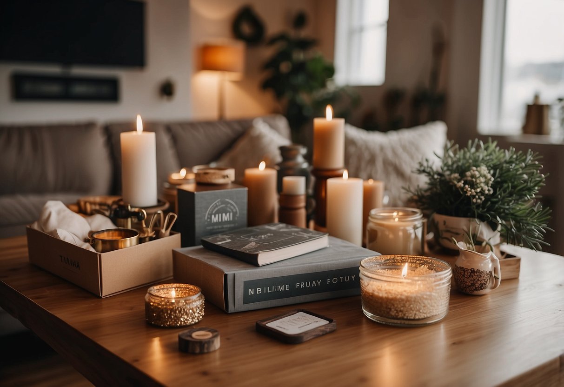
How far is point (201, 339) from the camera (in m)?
0.704
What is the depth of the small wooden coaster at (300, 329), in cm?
77.4
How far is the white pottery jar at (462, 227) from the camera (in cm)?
114.6
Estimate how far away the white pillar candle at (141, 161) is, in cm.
113.7
